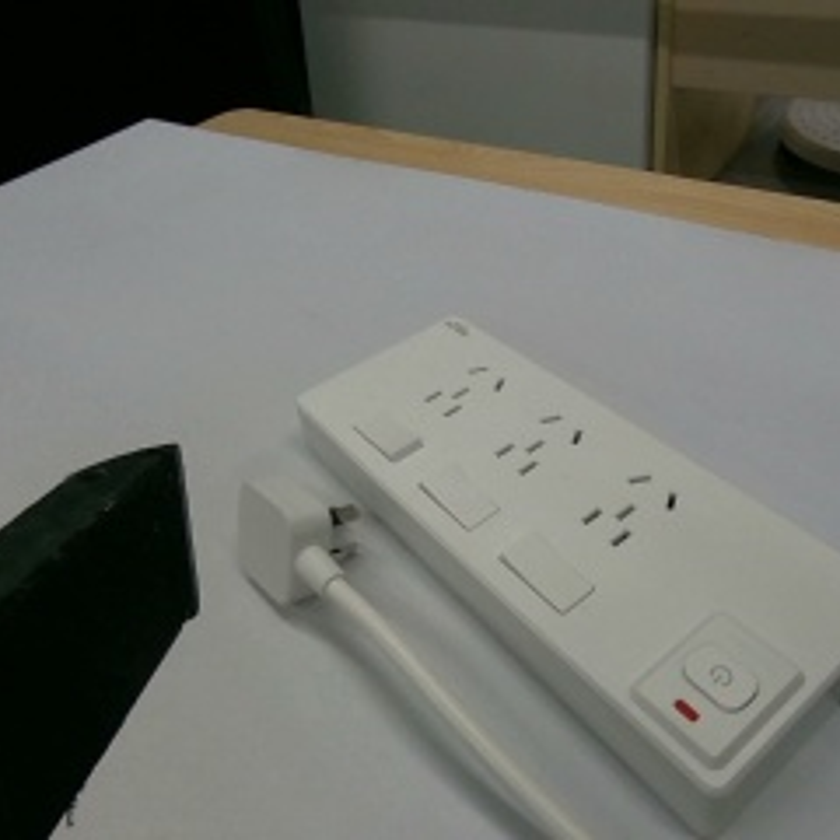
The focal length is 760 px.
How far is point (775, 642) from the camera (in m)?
0.207
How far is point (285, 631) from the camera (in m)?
0.255
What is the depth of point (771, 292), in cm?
37.7
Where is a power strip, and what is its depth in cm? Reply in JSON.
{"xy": [684, 614], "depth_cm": 21.7}
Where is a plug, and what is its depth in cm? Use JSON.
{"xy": [288, 519], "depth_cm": 24.1}
